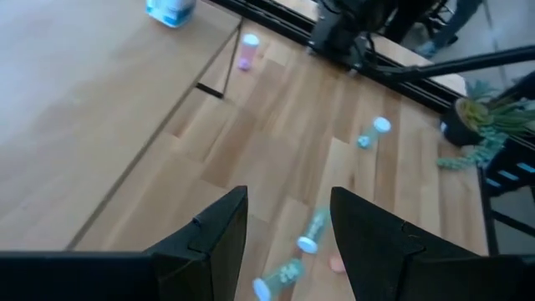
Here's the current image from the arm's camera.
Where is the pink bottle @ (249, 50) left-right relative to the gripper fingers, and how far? 4.5 centimeters left.
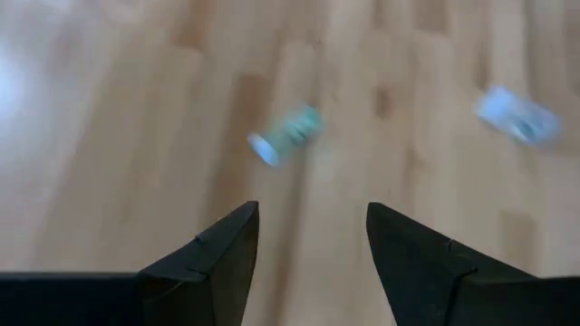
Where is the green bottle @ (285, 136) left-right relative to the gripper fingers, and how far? 1.6 centimeters left.
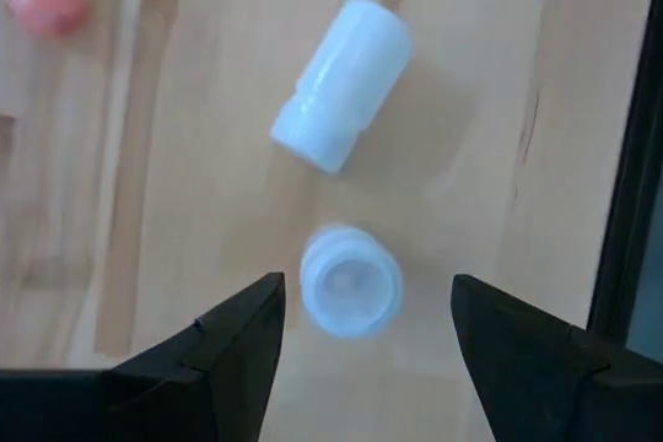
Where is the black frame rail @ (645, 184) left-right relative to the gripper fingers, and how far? 13.1 centimeters right.
